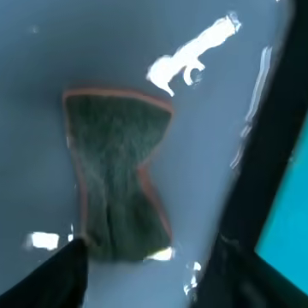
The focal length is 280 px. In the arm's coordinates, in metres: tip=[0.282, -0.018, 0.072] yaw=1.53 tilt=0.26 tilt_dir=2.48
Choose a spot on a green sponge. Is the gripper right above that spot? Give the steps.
Green sponge: at (114, 185)
Where the gripper would land: (139, 193)
Error right in the image ~ -0.013 m
Error up in the image ~ 0.006 m
Image right, in the arm's axes = (cos(yaw), sin(yaw)) = (cos(1.53), sin(1.53)) = (0.041, 0.999)
Image up, in the arm's axes = (-sin(yaw), cos(yaw)) = (-0.999, 0.041)
Move = error right * image right + error up * image up = -0.013 * (0.041, 0.999) + 0.006 * (-0.999, 0.041) = (-0.007, -0.013) m
Target = tip + move = (0.282, -0.018) + (-0.007, -0.013) = (0.275, -0.031) m
Length of the move = sqrt((-0.007)**2 + (-0.013)**2) = 0.015 m
Lined up (within 0.02 m)? 0.015 < 0.02, so yes
